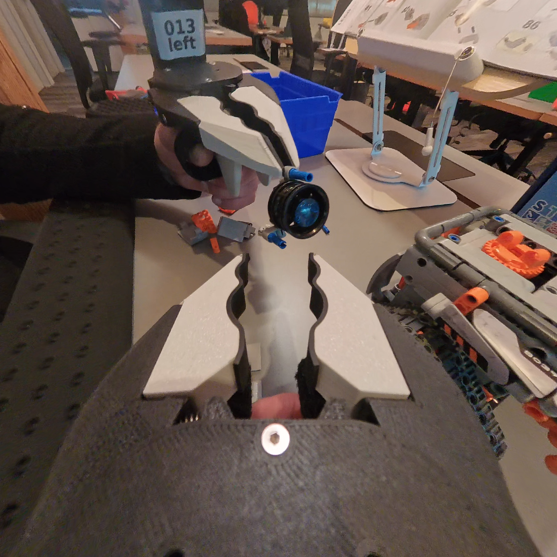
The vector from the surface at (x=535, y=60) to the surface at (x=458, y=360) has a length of 28 centimeters.
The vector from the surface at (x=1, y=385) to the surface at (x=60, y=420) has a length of 6 centimeters.
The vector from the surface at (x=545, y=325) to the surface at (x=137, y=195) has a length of 39 centimeters.
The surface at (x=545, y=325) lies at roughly 10 centimeters from the camera.
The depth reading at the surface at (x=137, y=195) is 31 centimeters.
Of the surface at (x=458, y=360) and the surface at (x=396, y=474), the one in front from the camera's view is the surface at (x=396, y=474).
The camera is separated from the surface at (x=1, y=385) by 16 centimeters.
